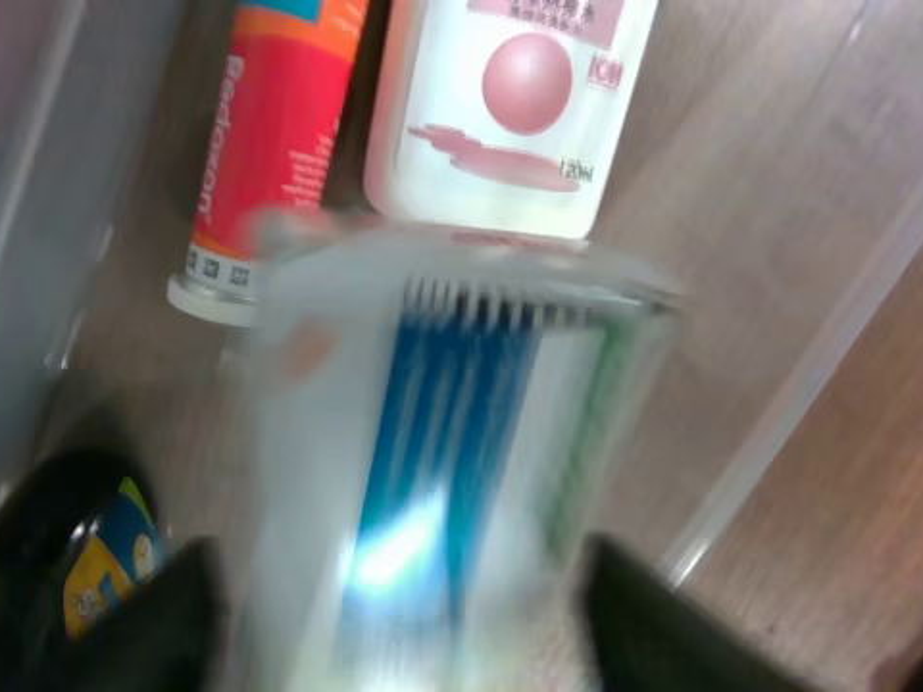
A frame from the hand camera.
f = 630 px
If the image is cropped to the columns between its left edge and the white cap at (214, 306)'s center, is the white bottle at (508, 77)'s center inside the crop?
no
Which side of the white bottle at (508, 77) would I tap, left or right as seen in the image, to move it closer to the white cap at (214, 306)?
right
